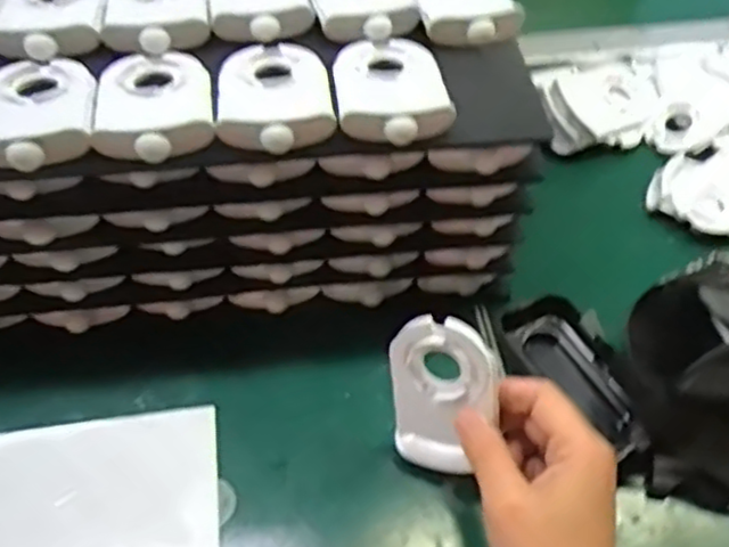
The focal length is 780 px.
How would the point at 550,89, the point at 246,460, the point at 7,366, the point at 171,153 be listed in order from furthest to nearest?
the point at 550,89 → the point at 7,366 → the point at 246,460 → the point at 171,153

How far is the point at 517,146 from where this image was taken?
0.424 metres

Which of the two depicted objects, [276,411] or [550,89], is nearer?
[276,411]

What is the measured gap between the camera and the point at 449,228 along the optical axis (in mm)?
463

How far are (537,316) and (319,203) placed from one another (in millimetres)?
155

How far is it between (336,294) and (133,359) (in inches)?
5.04

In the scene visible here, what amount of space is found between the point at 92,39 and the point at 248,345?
0.196 meters

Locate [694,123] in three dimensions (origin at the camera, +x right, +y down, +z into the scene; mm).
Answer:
(257, -117, 599)

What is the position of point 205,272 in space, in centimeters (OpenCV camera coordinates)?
(-9.2, 0.0, 46.1)

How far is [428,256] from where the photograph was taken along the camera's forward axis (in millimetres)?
480

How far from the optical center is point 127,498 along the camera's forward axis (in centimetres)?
41.7

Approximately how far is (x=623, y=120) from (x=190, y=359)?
0.375 metres

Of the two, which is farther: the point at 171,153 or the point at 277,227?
the point at 277,227

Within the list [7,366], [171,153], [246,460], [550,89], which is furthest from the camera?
[550,89]

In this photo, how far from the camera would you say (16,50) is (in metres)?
0.425

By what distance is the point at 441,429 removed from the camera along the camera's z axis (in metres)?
0.411

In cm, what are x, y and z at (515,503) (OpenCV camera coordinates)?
(6.9, 10.5, 35.4)

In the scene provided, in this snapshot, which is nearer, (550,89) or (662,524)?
(662,524)

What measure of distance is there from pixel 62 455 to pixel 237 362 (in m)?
0.111

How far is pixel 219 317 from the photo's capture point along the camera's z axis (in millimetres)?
494

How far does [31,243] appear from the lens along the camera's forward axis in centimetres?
41.8

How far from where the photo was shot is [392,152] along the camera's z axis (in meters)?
0.405

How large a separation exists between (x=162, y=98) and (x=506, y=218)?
203 mm
